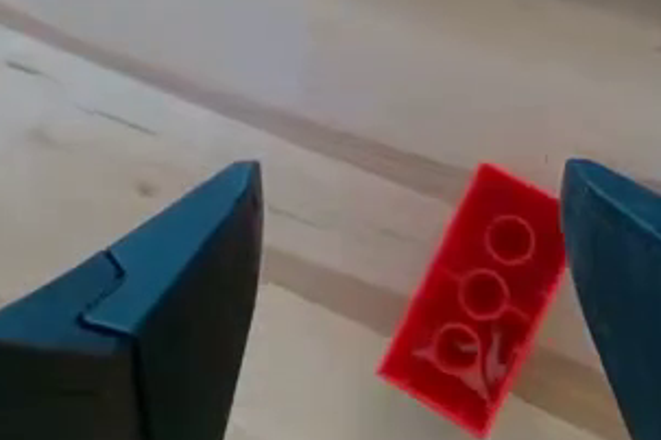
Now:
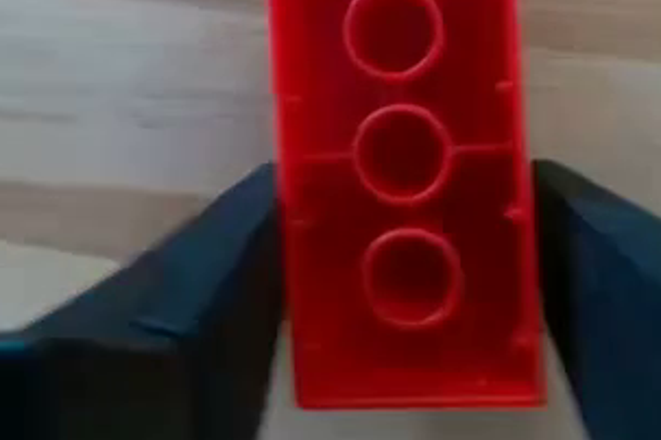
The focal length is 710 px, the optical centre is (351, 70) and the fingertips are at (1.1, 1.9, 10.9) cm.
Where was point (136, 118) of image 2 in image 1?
[355, 235]
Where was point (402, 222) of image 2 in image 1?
[466, 323]
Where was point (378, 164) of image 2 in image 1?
[476, 290]
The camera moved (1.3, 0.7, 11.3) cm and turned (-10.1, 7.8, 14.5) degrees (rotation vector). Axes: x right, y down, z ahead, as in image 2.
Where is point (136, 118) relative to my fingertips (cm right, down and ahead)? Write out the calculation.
Match in image 1: (355, 235)
Lens distortion: small
With the camera's turn undone = (355, 235) rotated by (10.1, -7.8, -14.5) degrees = (285, 115)
Parallax in x = 285 - 136 = 149 px
Pixels from centre = 285 - 351 = -66 px
Depth = (focal length * move right - pixels from centre * move ahead) / parallax = (710 * 1.3 - (-66) * 11.3) / 149 = (923 - (-745.8)) / 149 = 1668.8 / 149 = 11.2 cm
Right of the camera = (x - centre x) * depth / focal length = (136 - 351) * 11.2 / 710 = -3.4 cm
Down from the camera = (y - centre y) * depth / focal length = (118 - 70) * 11.2 / 710 = 0.8 cm
Offset = (right, down, depth) - fingertips = (-3.4, 0.8, 11.2) - (1.1, 1.9, 10.9) = (-4.5, -1.1, 0.3) cm
Between the fingers? maybe
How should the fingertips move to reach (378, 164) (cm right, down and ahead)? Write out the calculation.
Match in image 1: (476, 290)
Lens distortion: small
With the camera's turn undone = (476, 290) rotated by (10.1, -7.8, -14.5) degrees = (409, 133)
Parallax in x = 409 - 378 = 31 px
Pixels from centre = 409 - 351 = 58 px
Depth = (focal length * move right - pixels from centre * move ahead) / parallax = (710 * 1.3 - 58 * 11.3) / 31 = (923 - 655.4) / 31 = 267.6 / 31 = 8.6 cm
Right of the camera = (x - centre x) * depth / focal length = (378 - 351) * 8.6 / 710 = 0.3 cm
Down from the camera = (y - centre y) * depth / focal length = (164 - 70) * 8.6 / 710 = 1.1 cm
Offset = (right, down, depth) - fingertips = (0.3, 1.1, 8.6) - (1.1, 1.9, 10.9) = (-0.8, -0.8, -2.3) cm
Between the fingers? maybe
